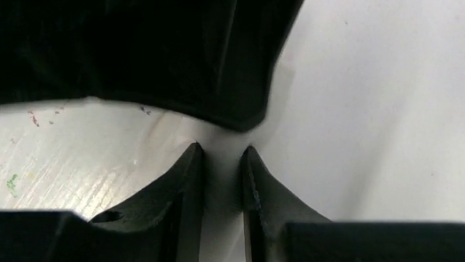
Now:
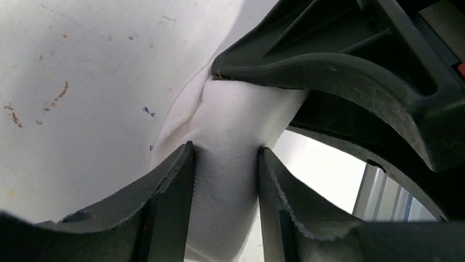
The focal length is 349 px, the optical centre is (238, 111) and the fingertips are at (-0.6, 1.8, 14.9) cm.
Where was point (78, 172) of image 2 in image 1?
[81, 161]
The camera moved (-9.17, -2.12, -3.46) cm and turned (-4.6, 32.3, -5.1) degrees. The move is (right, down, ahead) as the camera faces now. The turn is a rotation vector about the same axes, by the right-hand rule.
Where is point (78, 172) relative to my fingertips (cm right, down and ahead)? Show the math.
In image 1: (81, 161)
Lens distortion: small
Corrected for the turn = (81, 161) rotated by (4.6, -32.3, 5.1) degrees = (-292, 119)
Parallax in x = -292 - 78 = -370 px
Pixels from centre = -292 - 238 = -530 px
Depth = (focal length * move right - pixels from centre * move ahead) / parallax = (349 * (-9.17) - (-530) * (-3.46)) / (-370) = (-3200.33 - 1833.8) / (-370) = -5034.13 / (-370) = 13.6 cm
Right of the camera = (x - centre x) * depth / focal length = (78 - 238) * 13.6 / 349 = -6.2 cm
Down from the camera = (y - centre y) * depth / focal length = (172 - 111) * 13.6 / 349 = 2.4 cm
From the fingertips = (right, down, depth) - fingertips = (-6.2, 2.4, 13.6) - (-0.6, 1.8, 14.9) = (-5.6, 0.6, -1.3) cm
Between the fingers? no
